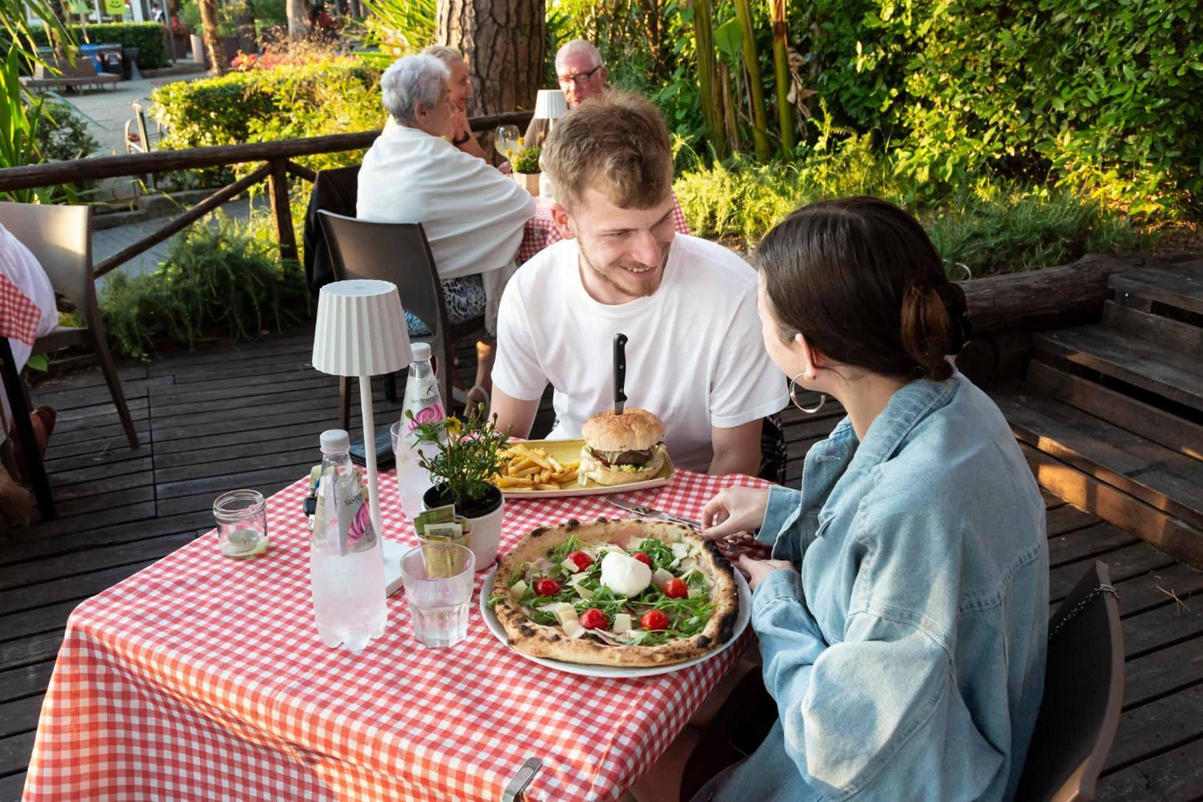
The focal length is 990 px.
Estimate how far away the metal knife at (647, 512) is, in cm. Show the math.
Edges: (606, 501), (700, 527)
Actual span across the view ≈ 18.5 cm
Span in pixels = sqrt((700 - 606)^2 + (527 - 501)^2) = 98 px
Depth = focal length * actual span / span in pixels = 990 * 18.5 / 98 = 186.9 cm
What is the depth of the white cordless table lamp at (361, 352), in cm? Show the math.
Edges: (377, 280), (377, 535)
Actual span across the view ≈ 38.5 cm
Span in pixels = 535 - 280 = 255 px
Depth = focal length * actual span / span in pixels = 990 * 38.5 / 255 = 149.5 cm
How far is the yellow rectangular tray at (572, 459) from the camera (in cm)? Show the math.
Edges: (500, 486), (669, 482)
Actual span across the view ≈ 33.2 cm
Span in pixels = sqrt((669 - 500)^2 + (486 - 482)^2) = 169 px
Depth = focal length * actual span / span in pixels = 990 * 33.2 / 169 = 194.5 cm
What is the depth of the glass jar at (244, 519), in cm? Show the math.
Edges: (240, 489), (240, 558)
Actual span across the view ≈ 12.4 cm
Span in pixels = 558 - 489 = 69 px
Depth = focal length * actual span / span in pixels = 990 * 12.4 / 69 = 177.9 cm
